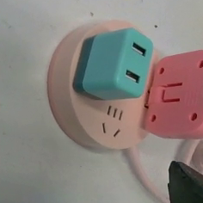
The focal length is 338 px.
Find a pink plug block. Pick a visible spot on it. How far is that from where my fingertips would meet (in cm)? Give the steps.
Where the fingertips would meet: at (75, 166), depth ~ 14.9 cm
Pink plug block: at (184, 93), depth ~ 24.9 cm
Forward = object depth - fingertip depth = 24.9 - 14.9 = 10.0 cm
Right of the fingertips ~ 7.7 cm
Down from the fingertips ~ -4.3 cm
Straight-line distance = sqrt(forward**2 + right**2 + down**2) = sqrt(10.0**2 + 7.7**2 + (-4.3)**2) = 13.3 cm
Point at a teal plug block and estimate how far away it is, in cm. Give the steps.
Pixel: (113, 67)
Edge pixels: (106, 100), (121, 29)
Size in the image = sqrt((121 - 106)**2 + (100 - 29)**2) = 73 px
True size ~ 4.7 cm
Depth = focal length * true size / size in the image = 338 * 4.7 / 73 = 21.8 cm
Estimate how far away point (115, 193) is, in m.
0.302
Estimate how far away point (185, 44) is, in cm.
35.6
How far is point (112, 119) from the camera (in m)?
0.259
